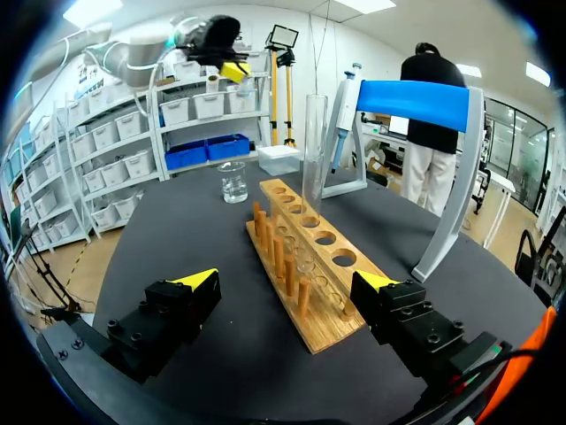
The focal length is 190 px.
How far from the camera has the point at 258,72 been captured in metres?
1.479

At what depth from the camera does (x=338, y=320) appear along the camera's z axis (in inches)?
6.32

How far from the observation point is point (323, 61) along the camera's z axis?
6.867 feet

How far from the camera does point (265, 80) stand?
168.9 centimetres

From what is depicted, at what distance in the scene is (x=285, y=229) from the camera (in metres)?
0.302

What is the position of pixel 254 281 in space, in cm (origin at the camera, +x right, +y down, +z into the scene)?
(-4.3, 9.8, 23.0)

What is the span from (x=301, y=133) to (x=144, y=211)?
2396 millimetres

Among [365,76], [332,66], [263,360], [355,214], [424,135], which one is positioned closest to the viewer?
[263,360]

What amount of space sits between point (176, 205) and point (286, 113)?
2175 mm

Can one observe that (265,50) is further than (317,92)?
No

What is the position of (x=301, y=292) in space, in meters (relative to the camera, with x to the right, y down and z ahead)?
(0.012, 0.073, 0.148)

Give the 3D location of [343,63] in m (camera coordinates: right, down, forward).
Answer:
(0.898, -2.262, 2.204)

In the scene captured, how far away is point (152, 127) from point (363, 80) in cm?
178.9

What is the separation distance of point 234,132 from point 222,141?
25.2cm

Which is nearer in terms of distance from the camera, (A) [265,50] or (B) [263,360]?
(B) [263,360]

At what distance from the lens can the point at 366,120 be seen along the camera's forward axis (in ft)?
6.690

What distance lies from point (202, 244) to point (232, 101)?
1.652 meters

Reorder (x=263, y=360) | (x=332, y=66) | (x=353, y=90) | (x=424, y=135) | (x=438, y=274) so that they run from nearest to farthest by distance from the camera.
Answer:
1. (x=263, y=360)
2. (x=438, y=274)
3. (x=353, y=90)
4. (x=424, y=135)
5. (x=332, y=66)

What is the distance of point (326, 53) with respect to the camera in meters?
2.045

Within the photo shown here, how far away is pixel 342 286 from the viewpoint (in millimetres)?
128

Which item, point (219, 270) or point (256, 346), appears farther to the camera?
point (219, 270)

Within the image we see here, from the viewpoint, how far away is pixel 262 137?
2215mm

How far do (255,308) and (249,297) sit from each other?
0.058 feet
